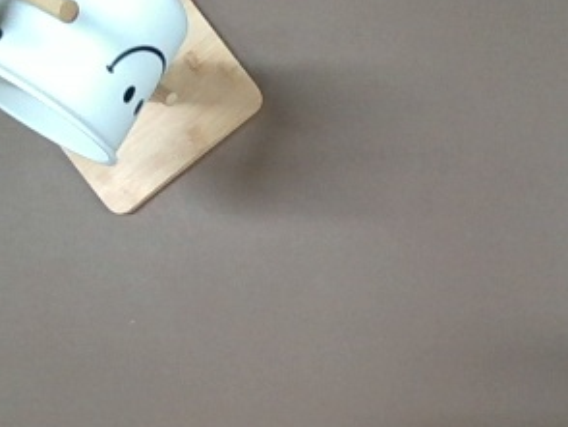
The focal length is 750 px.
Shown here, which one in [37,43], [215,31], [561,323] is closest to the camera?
[37,43]

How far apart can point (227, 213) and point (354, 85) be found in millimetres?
151

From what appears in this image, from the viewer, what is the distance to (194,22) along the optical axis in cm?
64.9

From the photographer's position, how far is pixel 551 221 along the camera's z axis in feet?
2.014

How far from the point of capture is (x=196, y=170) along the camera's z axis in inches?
25.62

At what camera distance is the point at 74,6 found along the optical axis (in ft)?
1.051

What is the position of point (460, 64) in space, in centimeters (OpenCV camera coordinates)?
(14.7, -12.2, 63.0)

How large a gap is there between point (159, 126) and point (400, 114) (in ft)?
0.659

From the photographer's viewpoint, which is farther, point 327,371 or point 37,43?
point 327,371

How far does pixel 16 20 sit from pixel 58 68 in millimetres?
28

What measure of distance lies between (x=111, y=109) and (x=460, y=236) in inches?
13.48

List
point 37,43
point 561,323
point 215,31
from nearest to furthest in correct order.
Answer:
point 37,43 → point 561,323 → point 215,31

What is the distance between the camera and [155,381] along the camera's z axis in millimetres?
645

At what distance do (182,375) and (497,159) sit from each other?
12.75 inches

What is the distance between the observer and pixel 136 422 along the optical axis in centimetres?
64.5

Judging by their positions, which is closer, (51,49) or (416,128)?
(51,49)

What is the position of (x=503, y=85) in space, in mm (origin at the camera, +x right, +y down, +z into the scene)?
(182, -104, 625)

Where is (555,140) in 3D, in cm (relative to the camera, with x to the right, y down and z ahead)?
(22.5, -6.1, 61.8)

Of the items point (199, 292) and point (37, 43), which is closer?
point (37, 43)

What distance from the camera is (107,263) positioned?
2.151 feet

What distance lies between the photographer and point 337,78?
64.2 cm

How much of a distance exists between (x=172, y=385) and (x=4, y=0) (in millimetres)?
371

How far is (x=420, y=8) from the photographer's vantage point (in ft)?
2.089
